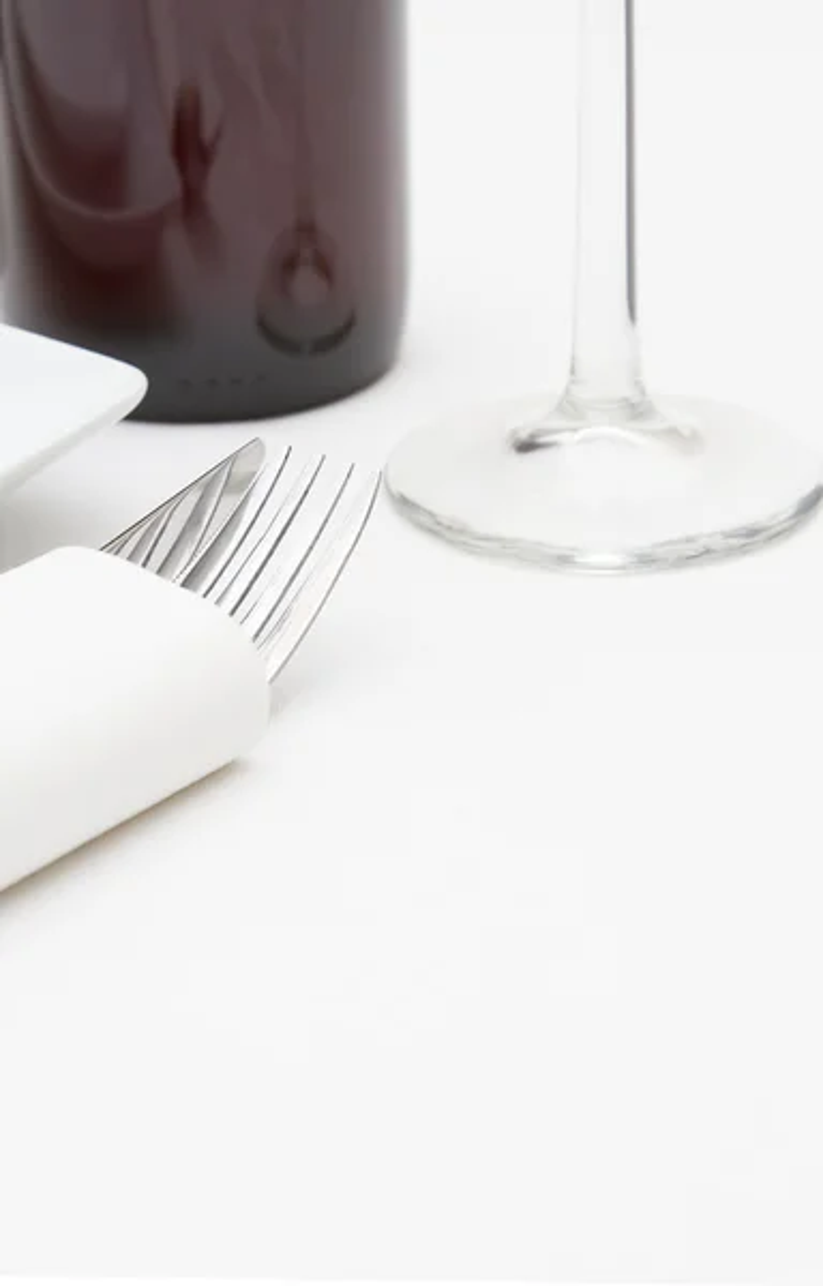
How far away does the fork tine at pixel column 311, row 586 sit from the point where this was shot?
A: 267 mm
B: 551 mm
B: 551 mm

